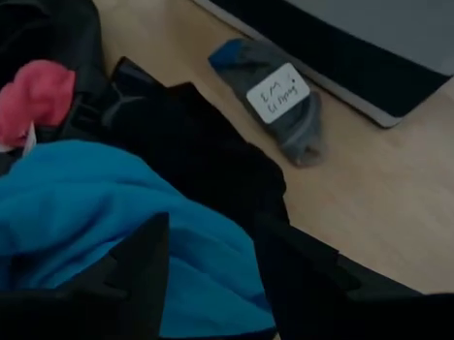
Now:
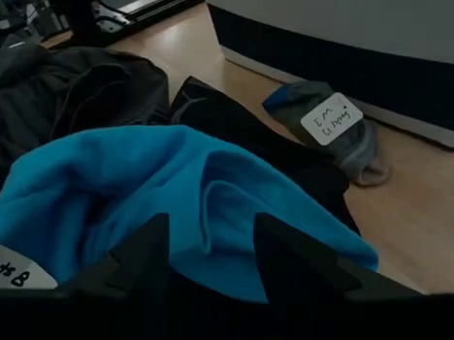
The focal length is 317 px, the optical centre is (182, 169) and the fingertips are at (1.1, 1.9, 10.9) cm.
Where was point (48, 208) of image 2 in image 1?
out of view
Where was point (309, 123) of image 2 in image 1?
[256, 98]
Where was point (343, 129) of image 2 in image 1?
[288, 107]
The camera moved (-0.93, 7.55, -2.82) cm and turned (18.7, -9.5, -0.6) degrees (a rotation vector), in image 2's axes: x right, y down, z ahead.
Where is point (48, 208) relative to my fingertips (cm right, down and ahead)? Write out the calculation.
Same point in image 1: out of view, so can't triangulate
Depth ≈ 15.0 cm
Right of the camera = (x − centre x) × depth ÷ focal length = (48 − 182) × 15.0 ÷ 317 = -6.3 cm
Down from the camera = (y − centre y) × depth ÷ focal length = (208 − 169) × 15.0 ÷ 317 = 1.8 cm
From the fingertips = (right, down, depth) − fingertips = (-6.3, 1.8, 15.0) − (1.1, 1.9, 10.9) = (-7.4, -0.1, 4.1) cm
Between the fingers? no
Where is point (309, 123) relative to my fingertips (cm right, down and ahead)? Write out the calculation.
Same point in image 1: (256, 98)
Lens distortion: small
Without the rotation = (256, 98) rotated by (-18.7, 9.5, 0.6) degrees = (313, 203)
Disparity in y = 203 − 123 = 80 px
Pixels from centre = 203 − 169 = 34 px
Depth = (focal length × move down − pixels from centre × move ahead) ÷ disparity = (317 × 7.55 − 34 × (-2.82)) ÷ 80 = (2393.35 − (-95.88)) ÷ 80 = 2489.23 ÷ 80 = 31.1 cm
Right of the camera = (x − centre x) × depth ÷ focal length = (309 − 182) × 31.1 ÷ 317 = 12.5 cm
Down from the camera = (y − centre y) × depth ÷ focal length = (123 − 169) × 31.1 ÷ 317 = -4.5 cm
From the fingertips = (right, down, depth) − fingertips = (12.5, -4.5, 31.1) − (1.1, 1.9, 10.9) = (11.4, -6.4, 20.2) cm
Between the fingers? no
